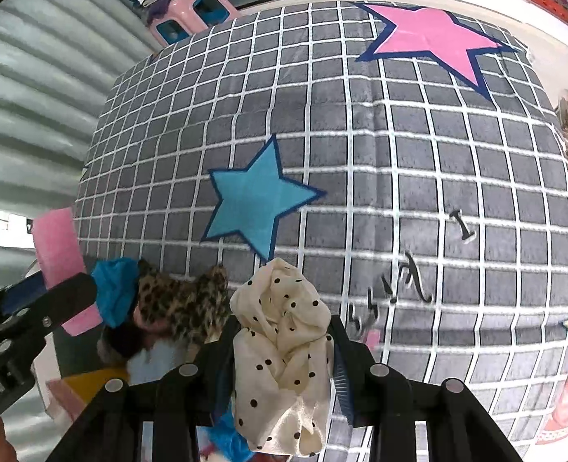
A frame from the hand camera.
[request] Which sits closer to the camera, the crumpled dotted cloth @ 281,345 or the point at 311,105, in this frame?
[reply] The crumpled dotted cloth @ 281,345.
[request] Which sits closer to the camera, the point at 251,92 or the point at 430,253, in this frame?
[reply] The point at 430,253.
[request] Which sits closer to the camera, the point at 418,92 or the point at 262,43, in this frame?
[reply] The point at 418,92.
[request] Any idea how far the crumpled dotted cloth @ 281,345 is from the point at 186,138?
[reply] About 28.5 centimetres.
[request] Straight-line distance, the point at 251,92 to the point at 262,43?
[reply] About 9.6 centimetres.
